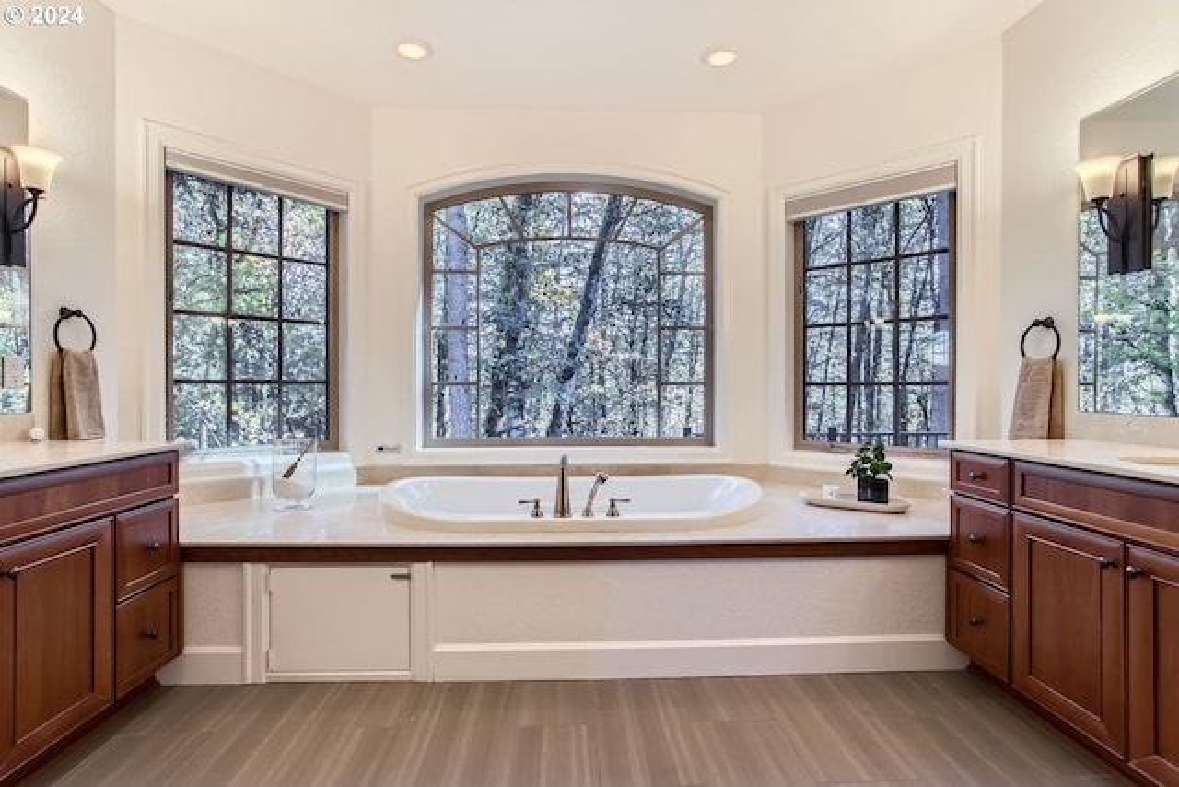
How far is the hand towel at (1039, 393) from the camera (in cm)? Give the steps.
Endpoints: (1036, 357), (1035, 439)
Real span ≈ 32.0 cm
Span in the image = √((1036 − 1035)² + (439 − 357)²) = 82 px
Focal length ≈ 610 px
Distance = focal length × real span ÷ span in the image = 610 × 32.0 ÷ 82 = 238.0 cm
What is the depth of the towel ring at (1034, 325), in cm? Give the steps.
Endpoints: (1020, 337), (1061, 337)
Real span ≈ 16.6 cm
Span in the image = 1061 − 1020 = 41 px
Distance = focal length × real span ÷ span in the image = 610 × 16.6 ÷ 41 = 247.0 cm
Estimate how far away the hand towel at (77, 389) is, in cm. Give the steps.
Endpoints: (77, 350), (77, 440)
Real span ≈ 33.0 cm
Span in the image = 440 − 350 = 90 px
Distance = focal length × real span ÷ span in the image = 610 × 33.0 ÷ 90 = 223.7 cm
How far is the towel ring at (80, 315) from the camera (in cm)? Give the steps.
Endpoints: (52, 332), (97, 332)
Real span ≈ 16.6 cm
Span in the image = 97 − 52 = 45 px
Distance = focal length × real span ÷ span in the image = 610 × 16.6 ÷ 45 = 225.0 cm
